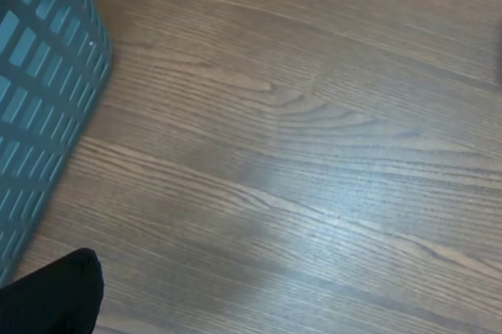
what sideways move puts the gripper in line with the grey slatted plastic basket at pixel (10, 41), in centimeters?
Roughly 18.5 centimeters left for the grey slatted plastic basket at pixel (10, 41).
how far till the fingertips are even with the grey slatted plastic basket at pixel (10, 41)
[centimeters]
Close to 17.8 centimeters.
